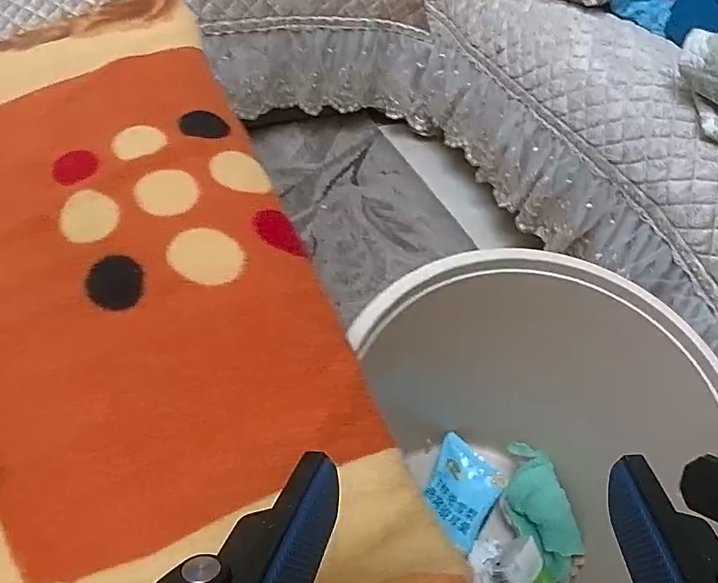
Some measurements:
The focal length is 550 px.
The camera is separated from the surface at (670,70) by 67.4 cm.
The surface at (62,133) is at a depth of 28.9 cm.
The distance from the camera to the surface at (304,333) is 21.2 cm.
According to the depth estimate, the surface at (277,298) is 22.0 cm from the camera.
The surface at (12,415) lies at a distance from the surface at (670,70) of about 85.9 cm.
